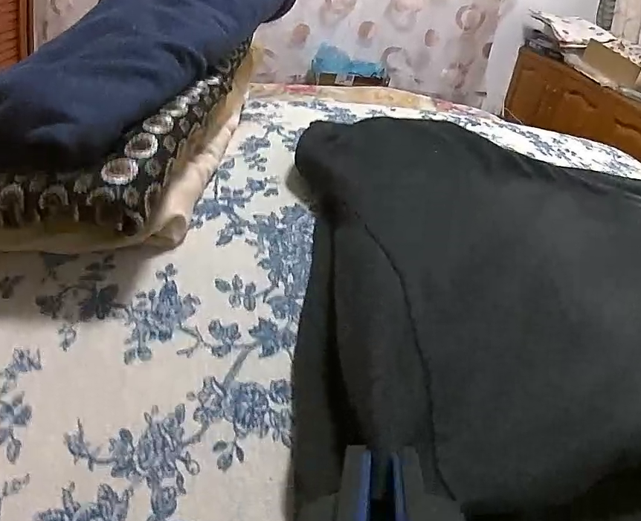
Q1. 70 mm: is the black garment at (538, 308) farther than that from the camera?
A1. Yes

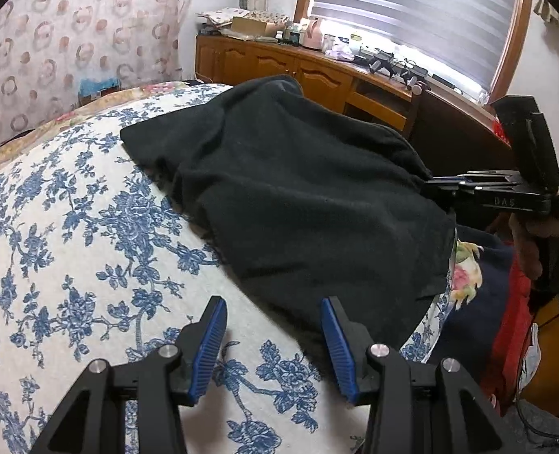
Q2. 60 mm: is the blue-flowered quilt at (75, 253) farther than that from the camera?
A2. Yes

